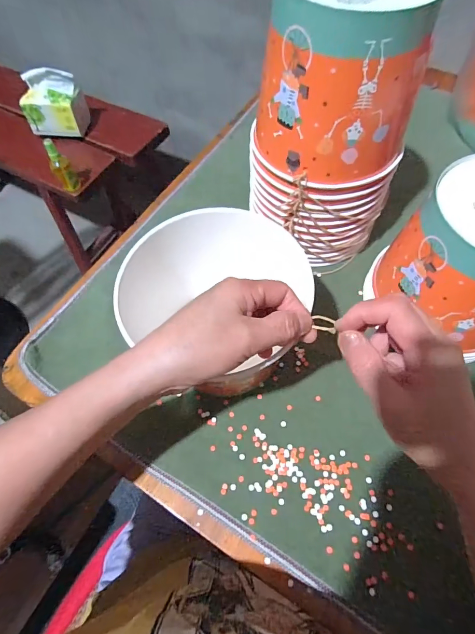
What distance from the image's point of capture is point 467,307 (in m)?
0.314

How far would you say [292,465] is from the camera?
350 mm

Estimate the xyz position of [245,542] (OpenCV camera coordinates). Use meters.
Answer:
(0.007, 0.210, 0.324)

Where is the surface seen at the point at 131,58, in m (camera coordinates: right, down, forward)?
(-0.337, -0.825, 1.114)

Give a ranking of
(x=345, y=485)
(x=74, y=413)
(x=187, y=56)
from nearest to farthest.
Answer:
(x=74, y=413) → (x=345, y=485) → (x=187, y=56)

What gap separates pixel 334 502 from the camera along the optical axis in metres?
0.333

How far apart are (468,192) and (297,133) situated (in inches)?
6.38

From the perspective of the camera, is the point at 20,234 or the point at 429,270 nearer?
the point at 429,270

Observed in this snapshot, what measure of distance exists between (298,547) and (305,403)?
5.22 inches

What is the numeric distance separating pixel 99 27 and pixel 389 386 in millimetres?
1420

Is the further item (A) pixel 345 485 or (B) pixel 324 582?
(A) pixel 345 485

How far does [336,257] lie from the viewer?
1.474ft

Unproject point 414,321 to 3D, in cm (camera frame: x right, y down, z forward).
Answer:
(10.9, 0.3, 21.6)

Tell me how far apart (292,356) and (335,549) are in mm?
188

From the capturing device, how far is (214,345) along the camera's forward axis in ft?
0.700

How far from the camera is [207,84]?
3.466 ft

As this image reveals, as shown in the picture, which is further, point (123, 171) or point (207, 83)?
point (207, 83)

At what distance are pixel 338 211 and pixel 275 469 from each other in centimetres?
27.7

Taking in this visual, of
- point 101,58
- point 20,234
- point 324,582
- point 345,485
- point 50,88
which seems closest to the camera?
point 324,582

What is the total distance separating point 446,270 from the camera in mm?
303

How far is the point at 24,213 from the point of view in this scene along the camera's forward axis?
1.652 meters

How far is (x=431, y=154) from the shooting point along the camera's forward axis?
665mm

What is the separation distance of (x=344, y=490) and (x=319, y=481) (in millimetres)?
24
